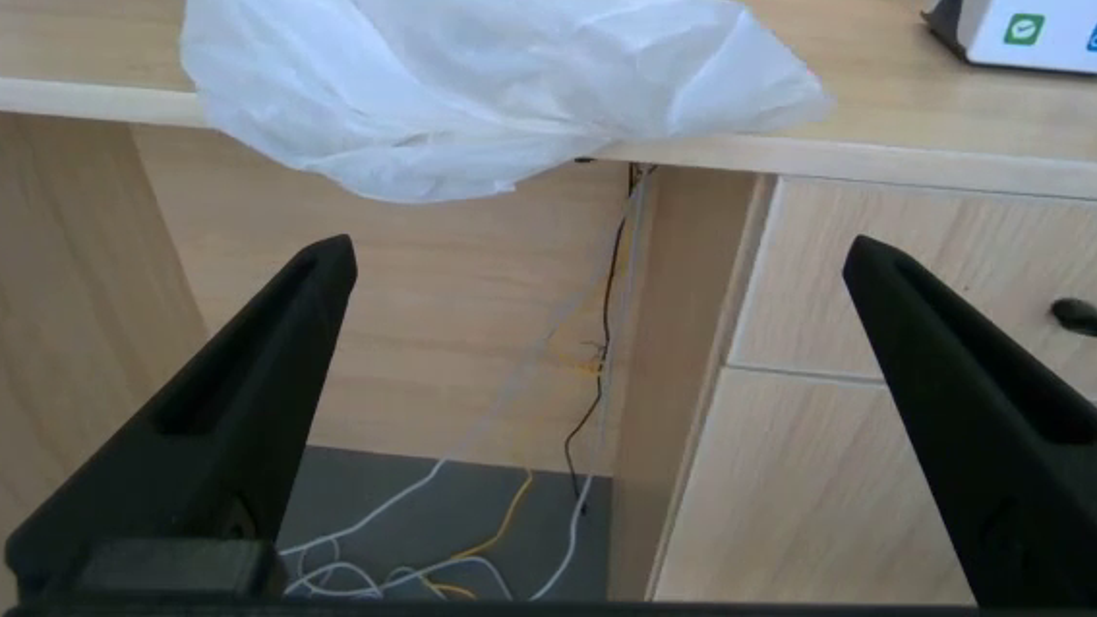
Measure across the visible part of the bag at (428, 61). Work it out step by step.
Actual span ≈ 25.8 cm
Opposite edges: (182, 61), (798, 61)
Span in the image = 798 - 182 = 616 px
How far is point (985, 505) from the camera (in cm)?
8.7
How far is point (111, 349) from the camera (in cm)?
89.8
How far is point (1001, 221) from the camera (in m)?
0.312
